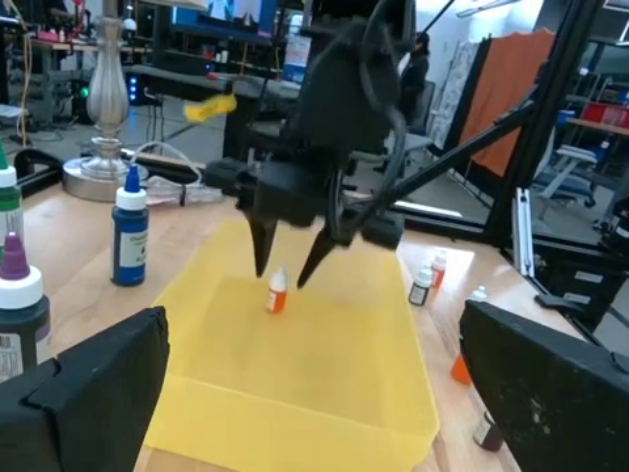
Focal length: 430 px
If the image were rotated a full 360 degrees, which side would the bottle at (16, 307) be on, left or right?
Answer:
Left.
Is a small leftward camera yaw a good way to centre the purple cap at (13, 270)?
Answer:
Yes.
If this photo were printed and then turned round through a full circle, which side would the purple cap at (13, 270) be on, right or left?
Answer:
Left.
